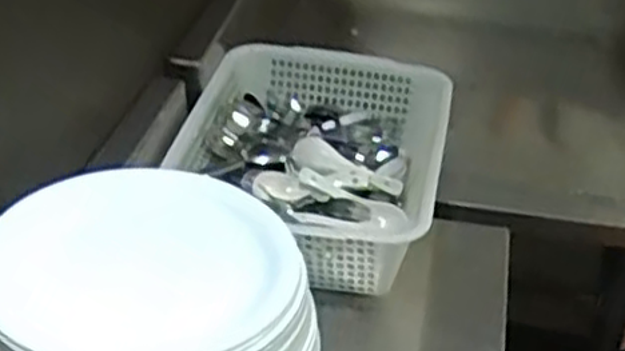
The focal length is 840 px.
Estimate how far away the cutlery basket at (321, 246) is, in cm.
102.1
